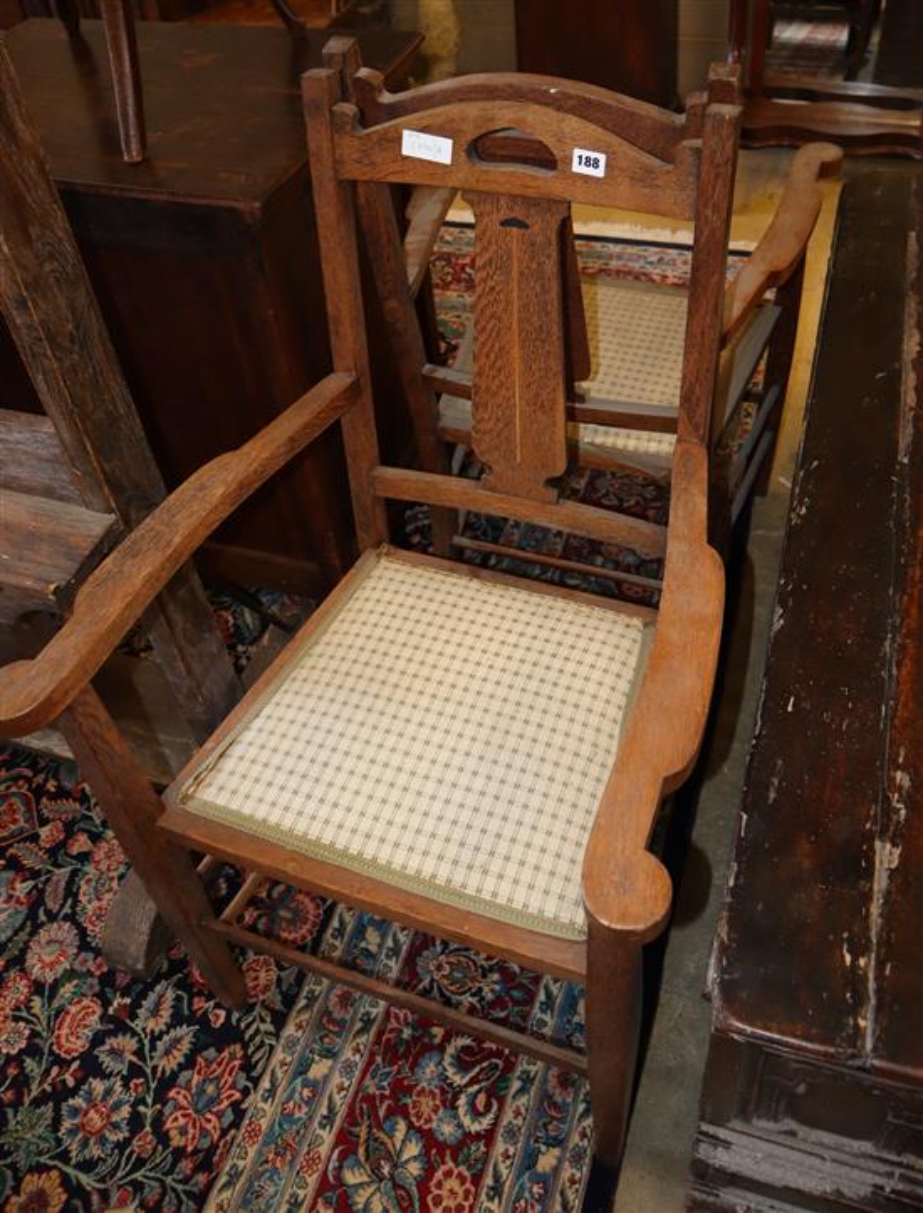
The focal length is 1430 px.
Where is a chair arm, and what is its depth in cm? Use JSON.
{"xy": [660, 718], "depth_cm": 127.6}
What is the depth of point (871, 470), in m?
1.454
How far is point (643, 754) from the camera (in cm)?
125.6
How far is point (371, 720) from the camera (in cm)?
153.3
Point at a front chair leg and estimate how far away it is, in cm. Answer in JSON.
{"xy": [150, 841], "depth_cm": 152.4}
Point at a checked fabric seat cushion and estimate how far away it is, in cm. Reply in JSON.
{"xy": [438, 739], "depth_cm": 150.9}
